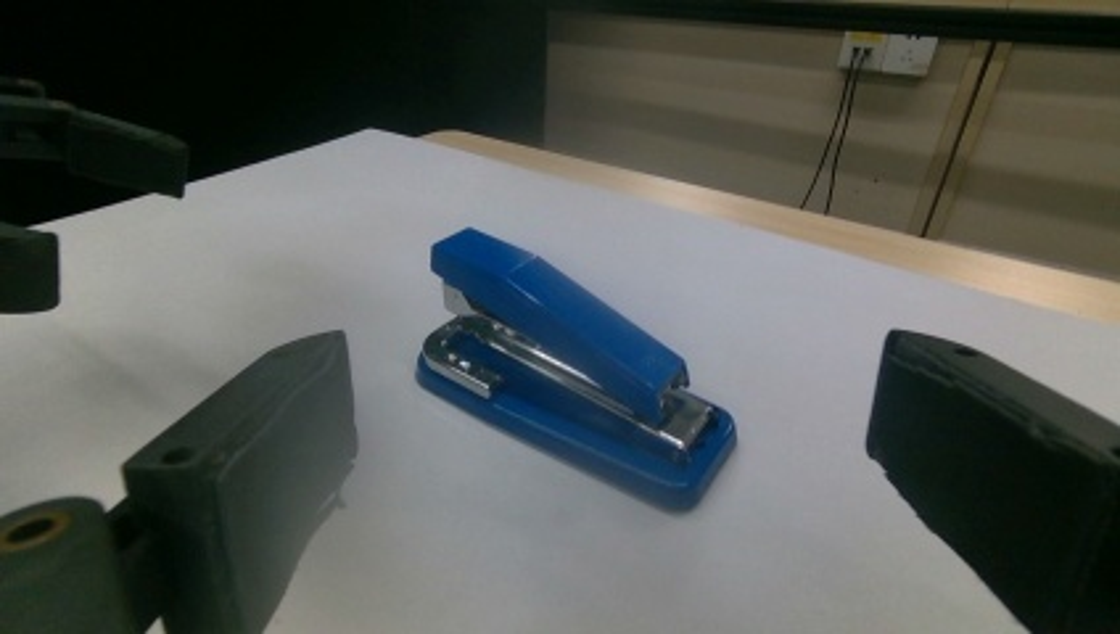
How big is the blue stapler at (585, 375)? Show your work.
True span ~ 12.9 cm
Edges: (447, 306), (731, 448)
Apparent span = sqrt((731 - 447)**2 + (448 - 306)**2) = 318 px
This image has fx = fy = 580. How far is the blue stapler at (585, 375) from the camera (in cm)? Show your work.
Distance = focal length * true span / apparent span = 580 * 12.9 / 318 = 23.5 cm
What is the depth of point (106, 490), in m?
0.205
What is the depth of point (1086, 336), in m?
0.271
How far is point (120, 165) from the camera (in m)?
0.222
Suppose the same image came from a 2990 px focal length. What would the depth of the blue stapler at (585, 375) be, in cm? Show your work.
Distance = focal length * true span / apparent span = 2990 * 12.9 / 318 = 121.3 cm
